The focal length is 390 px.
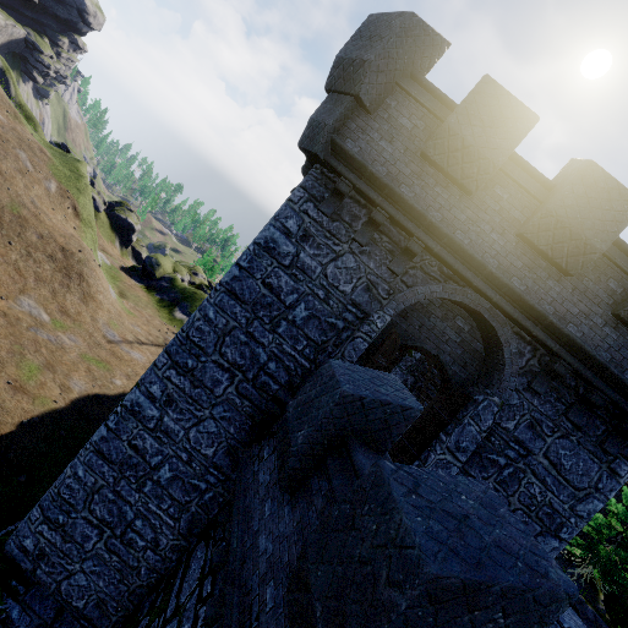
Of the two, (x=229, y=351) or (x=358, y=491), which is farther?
(x=229, y=351)

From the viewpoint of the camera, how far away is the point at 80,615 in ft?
32.1

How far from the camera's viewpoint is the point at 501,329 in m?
8.53

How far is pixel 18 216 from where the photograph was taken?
2575 centimetres

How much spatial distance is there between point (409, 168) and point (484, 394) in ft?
17.5

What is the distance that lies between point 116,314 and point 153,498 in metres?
23.4

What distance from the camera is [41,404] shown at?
672 inches

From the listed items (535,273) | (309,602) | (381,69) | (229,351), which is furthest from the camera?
(229,351)

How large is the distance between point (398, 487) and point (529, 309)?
594 centimetres

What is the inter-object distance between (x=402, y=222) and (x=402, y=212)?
225 mm

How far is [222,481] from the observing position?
366 inches

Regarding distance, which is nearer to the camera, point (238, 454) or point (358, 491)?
point (358, 491)

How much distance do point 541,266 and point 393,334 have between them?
3.42 meters

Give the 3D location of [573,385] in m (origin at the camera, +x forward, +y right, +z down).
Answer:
(8.59, 5.66, 1.52)

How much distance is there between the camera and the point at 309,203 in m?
8.65

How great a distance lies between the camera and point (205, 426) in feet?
30.2

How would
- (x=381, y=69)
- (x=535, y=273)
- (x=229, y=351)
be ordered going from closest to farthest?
(x=381, y=69)
(x=535, y=273)
(x=229, y=351)

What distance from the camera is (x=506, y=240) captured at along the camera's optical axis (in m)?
7.98

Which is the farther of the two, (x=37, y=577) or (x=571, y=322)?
(x=37, y=577)

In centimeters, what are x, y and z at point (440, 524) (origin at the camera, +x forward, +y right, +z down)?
(340, 107, 178)

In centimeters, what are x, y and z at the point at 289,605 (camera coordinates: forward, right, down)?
(415, -25, 297)

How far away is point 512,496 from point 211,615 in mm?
6548

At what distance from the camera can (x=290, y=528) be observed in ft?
18.3
